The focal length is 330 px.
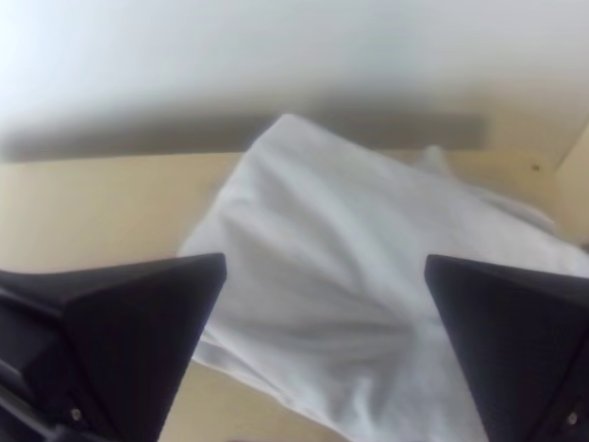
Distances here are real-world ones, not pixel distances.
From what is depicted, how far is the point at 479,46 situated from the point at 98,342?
0.481m

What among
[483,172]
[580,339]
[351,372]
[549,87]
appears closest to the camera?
[580,339]

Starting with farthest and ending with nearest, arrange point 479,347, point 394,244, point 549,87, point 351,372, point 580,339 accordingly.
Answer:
point 549,87
point 394,244
point 351,372
point 479,347
point 580,339

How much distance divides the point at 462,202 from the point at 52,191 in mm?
397

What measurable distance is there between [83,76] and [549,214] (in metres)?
0.694

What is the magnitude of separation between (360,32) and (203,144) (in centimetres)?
35.7

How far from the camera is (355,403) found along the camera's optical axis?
13.5 centimetres

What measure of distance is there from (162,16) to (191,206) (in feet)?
0.970

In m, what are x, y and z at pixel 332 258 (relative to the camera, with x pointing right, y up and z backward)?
(0.020, -0.020, -0.172)

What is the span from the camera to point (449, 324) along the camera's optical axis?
8.6 cm

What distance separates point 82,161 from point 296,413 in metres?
0.332

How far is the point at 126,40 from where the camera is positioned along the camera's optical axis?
0.388m

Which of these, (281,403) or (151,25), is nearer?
(281,403)

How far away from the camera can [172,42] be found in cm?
39.2

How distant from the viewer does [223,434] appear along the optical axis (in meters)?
0.173

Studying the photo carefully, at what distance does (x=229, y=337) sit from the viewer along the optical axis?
0.159m

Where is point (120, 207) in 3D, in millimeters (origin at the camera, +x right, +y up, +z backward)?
(-162, 8, -271)

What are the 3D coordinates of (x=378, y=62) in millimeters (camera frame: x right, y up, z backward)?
(112, 216, -396)

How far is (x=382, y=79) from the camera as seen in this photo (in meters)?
0.421

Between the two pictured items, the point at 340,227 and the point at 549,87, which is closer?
the point at 340,227

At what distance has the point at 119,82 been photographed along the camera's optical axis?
0.462 metres

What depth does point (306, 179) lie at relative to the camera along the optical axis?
0.186 meters

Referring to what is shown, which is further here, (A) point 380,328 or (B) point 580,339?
(A) point 380,328
